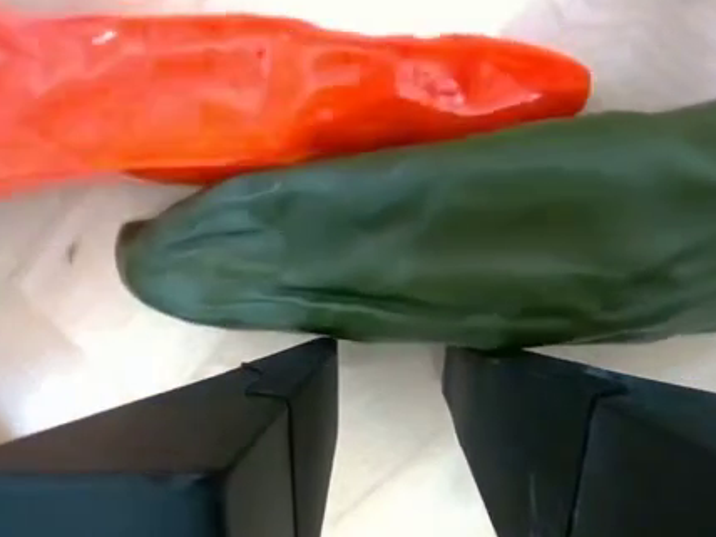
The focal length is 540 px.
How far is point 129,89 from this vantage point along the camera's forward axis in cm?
10.2

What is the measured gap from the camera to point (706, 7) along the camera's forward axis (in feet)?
0.349

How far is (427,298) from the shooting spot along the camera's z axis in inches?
3.80

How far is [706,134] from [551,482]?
6.0 centimetres

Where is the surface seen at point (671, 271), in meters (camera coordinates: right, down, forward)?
(0.051, 0.001, 0.090)

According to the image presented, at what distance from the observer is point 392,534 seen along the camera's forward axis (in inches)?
5.40

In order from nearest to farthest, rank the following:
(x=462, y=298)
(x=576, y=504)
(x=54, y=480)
1. (x=54, y=480)
2. (x=576, y=504)
3. (x=462, y=298)

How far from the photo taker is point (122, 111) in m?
0.103

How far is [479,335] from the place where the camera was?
0.318 ft

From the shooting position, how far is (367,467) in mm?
134

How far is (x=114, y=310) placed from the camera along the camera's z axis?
0.138 metres

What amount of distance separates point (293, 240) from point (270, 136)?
0.021 m

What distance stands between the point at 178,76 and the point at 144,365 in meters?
0.077

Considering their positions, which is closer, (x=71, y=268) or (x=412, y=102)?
(x=412, y=102)

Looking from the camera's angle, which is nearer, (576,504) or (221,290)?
(576,504)

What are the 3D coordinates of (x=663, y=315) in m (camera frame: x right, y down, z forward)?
(0.054, 0.008, 0.097)

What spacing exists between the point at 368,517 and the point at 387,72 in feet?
0.348

